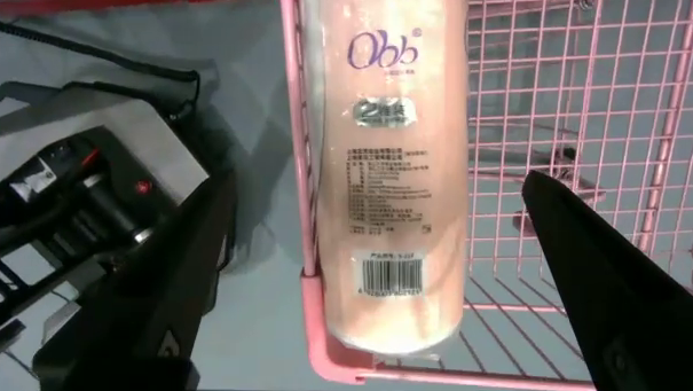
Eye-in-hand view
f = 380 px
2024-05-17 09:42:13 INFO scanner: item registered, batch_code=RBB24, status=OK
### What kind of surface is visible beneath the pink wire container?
A plain grey floor

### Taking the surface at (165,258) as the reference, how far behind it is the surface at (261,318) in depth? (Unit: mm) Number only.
1038

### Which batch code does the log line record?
The log line records the batch code RBB24.

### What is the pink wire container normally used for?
It is normally used for holding or carrying items.

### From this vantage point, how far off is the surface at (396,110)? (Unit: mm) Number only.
170

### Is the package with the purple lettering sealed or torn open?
It looks sealed

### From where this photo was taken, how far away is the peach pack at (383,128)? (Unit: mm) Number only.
173

